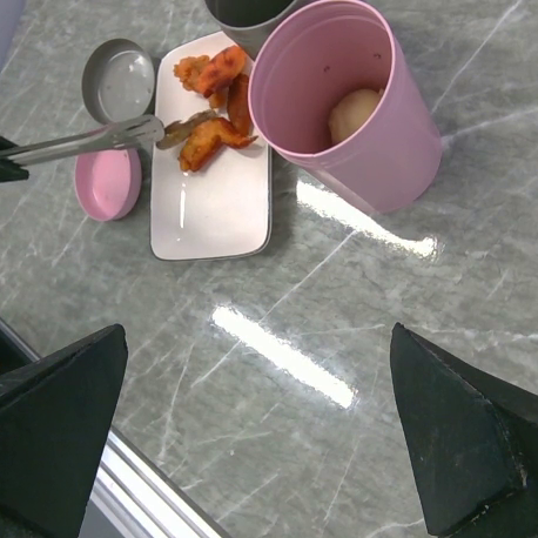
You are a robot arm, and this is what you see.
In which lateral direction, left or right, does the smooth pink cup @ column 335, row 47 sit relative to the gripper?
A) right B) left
A
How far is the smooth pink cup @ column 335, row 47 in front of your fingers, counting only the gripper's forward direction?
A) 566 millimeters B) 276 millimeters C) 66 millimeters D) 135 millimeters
B
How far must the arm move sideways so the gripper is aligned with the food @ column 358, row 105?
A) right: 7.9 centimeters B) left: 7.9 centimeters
A
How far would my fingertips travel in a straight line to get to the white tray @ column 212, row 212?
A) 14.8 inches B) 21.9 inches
A
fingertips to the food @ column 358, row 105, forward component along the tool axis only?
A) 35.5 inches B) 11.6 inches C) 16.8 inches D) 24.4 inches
B
